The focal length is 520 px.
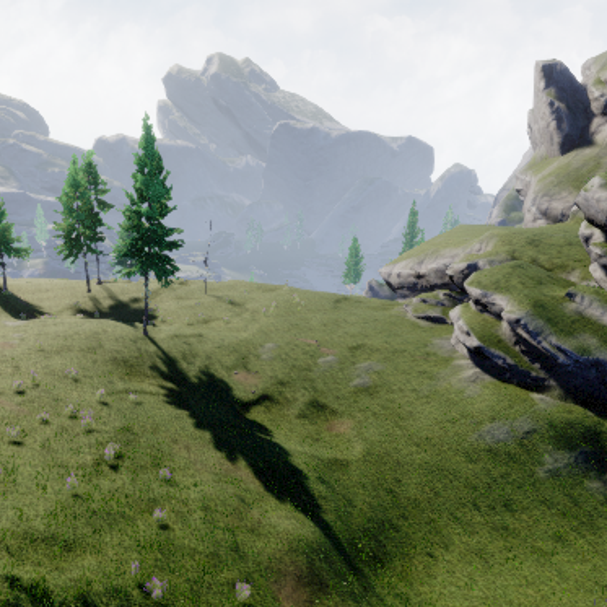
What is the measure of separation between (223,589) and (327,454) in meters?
12.7

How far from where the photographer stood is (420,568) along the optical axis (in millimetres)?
23562

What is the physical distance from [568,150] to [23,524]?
7027 centimetres

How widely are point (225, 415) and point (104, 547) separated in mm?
14237

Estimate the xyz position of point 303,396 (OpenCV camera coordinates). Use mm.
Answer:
(-162, 6394, 34712)

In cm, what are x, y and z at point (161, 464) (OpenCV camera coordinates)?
(-685, 780, 2379)

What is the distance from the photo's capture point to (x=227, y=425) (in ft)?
96.0

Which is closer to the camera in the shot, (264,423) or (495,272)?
(264,423)

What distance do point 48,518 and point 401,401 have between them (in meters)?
23.9

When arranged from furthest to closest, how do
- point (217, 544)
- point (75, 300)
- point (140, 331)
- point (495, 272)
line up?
point (75, 300), point (495, 272), point (140, 331), point (217, 544)

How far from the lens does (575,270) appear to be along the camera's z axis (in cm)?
4283

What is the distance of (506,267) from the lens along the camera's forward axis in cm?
4185

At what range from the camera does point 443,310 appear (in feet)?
160

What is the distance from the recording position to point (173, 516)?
65.8 feet

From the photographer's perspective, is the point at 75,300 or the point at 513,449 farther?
the point at 75,300

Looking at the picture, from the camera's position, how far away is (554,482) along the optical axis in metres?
28.8

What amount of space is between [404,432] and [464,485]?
191 inches

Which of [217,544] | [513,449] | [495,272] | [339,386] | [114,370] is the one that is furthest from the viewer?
[495,272]

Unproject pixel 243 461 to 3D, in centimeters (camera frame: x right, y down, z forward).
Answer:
(-320, 827, 2612)

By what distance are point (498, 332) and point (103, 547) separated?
98.0 ft

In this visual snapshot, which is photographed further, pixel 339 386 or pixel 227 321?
pixel 227 321

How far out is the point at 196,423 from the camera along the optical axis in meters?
28.6

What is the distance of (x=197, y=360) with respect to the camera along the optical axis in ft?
120
